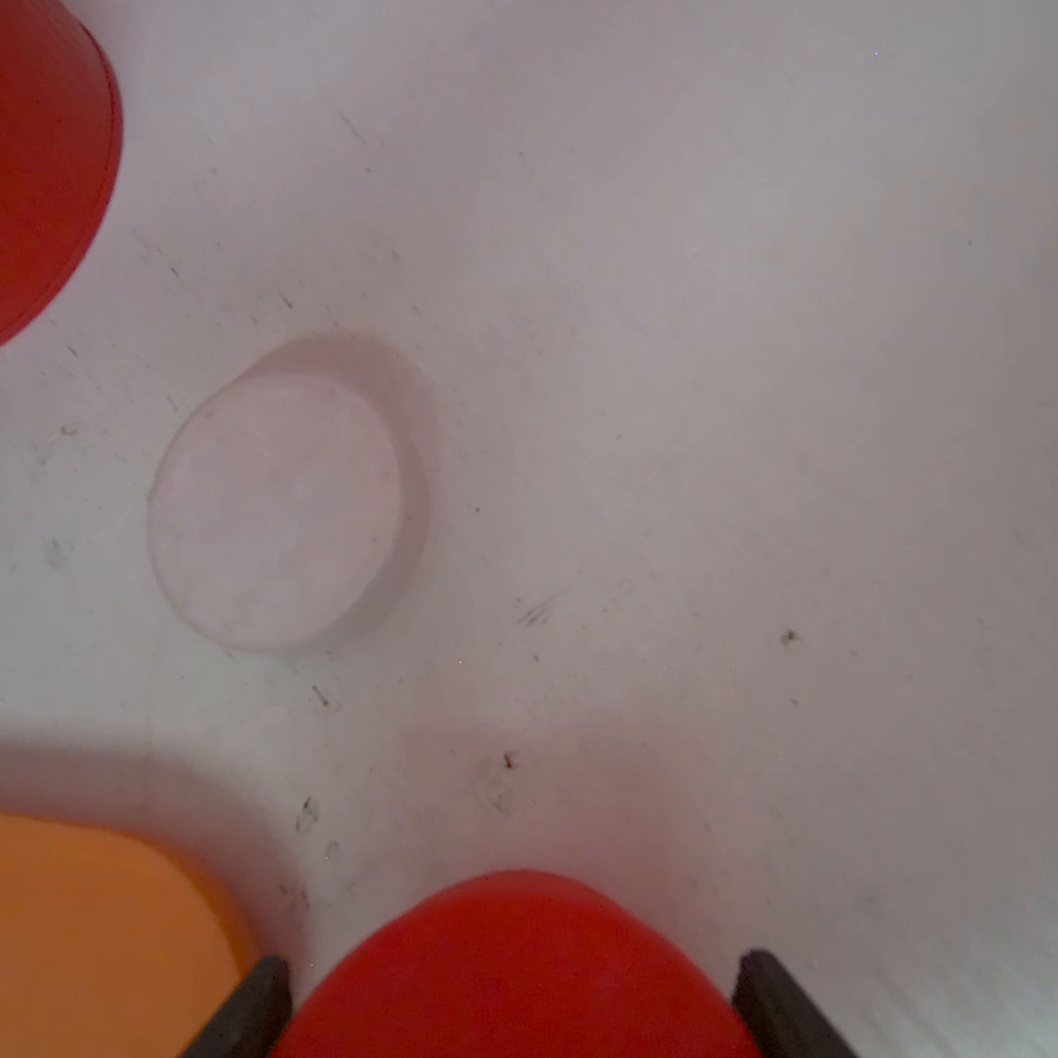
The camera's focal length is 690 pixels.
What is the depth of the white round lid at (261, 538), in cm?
13.0
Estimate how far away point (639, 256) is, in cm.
14.5
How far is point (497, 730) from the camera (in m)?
0.13
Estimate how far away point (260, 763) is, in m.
0.14
